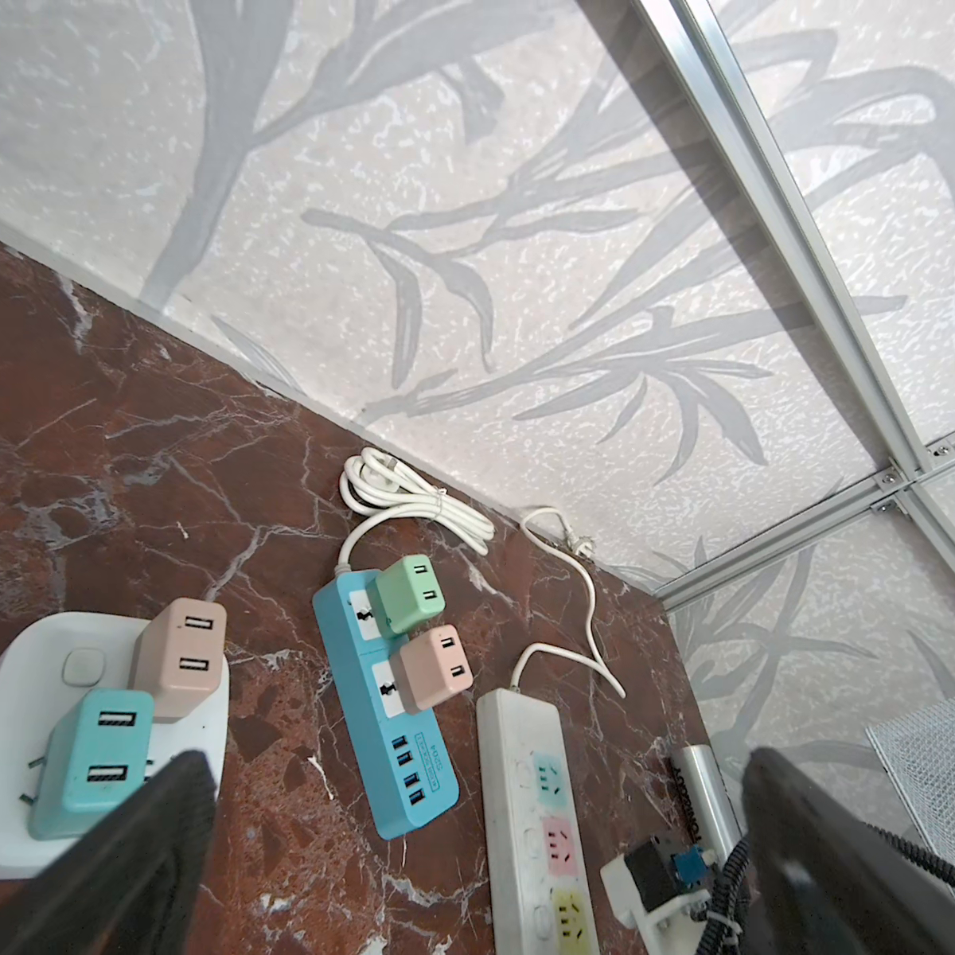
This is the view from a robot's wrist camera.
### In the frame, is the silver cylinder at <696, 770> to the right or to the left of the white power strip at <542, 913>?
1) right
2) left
1)

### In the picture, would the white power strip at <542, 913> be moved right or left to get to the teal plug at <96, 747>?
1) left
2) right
1)

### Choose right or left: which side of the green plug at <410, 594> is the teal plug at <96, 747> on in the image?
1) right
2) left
2)

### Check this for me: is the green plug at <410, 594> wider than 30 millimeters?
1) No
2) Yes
2)

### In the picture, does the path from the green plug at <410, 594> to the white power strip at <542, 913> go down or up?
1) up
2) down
2)

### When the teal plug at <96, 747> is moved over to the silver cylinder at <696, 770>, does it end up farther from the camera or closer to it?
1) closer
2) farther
2)

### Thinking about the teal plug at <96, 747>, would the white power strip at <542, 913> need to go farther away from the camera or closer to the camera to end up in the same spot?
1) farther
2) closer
2)

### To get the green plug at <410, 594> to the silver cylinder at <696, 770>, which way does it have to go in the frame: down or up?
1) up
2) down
2)

